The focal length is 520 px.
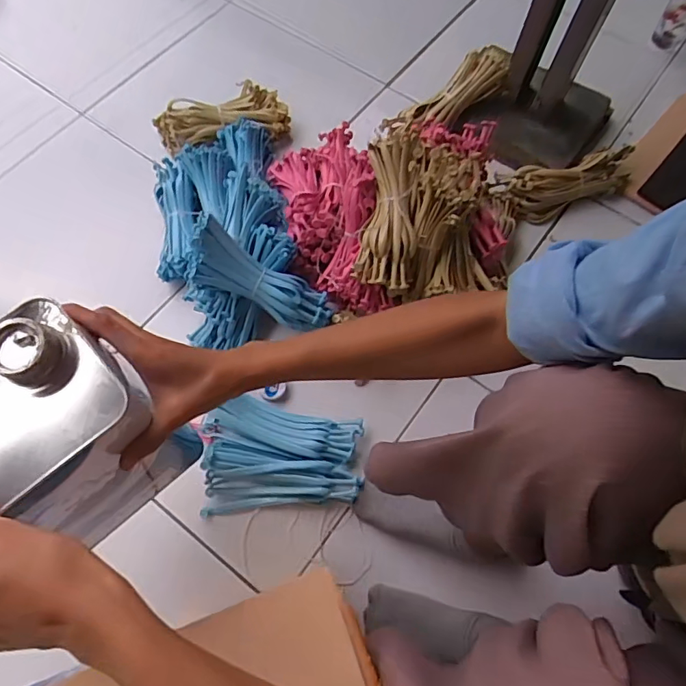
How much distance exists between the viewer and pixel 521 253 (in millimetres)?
809

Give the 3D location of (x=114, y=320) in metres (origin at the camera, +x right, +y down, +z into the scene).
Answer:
(-0.168, -0.016, 0.379)

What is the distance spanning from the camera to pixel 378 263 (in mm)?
650

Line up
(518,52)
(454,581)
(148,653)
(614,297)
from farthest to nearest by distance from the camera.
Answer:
(518,52) > (454,581) > (614,297) > (148,653)

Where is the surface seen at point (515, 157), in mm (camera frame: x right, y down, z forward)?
(287, -310, 861)

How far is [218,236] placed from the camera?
2.157ft

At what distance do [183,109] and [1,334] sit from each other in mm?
647

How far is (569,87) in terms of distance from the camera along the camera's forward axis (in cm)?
82.8

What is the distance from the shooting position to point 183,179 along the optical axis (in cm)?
79.5

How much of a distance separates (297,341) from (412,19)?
1214mm

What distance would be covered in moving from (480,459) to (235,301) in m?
0.44

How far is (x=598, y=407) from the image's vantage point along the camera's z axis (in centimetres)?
30.0

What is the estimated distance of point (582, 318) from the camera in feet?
1.02

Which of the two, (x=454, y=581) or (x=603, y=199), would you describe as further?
(x=603, y=199)

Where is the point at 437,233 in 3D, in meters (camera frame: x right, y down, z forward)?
(0.120, -0.139, 0.655)

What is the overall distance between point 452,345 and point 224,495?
0.41 meters

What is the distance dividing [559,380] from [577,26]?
0.64 m

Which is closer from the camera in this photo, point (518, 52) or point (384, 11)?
point (518, 52)

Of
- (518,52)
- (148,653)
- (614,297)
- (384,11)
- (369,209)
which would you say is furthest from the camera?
(384,11)

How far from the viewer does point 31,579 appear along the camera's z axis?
26.4cm

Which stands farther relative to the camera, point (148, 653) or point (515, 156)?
point (515, 156)

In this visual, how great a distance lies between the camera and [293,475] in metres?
0.66

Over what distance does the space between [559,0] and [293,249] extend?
51.6cm
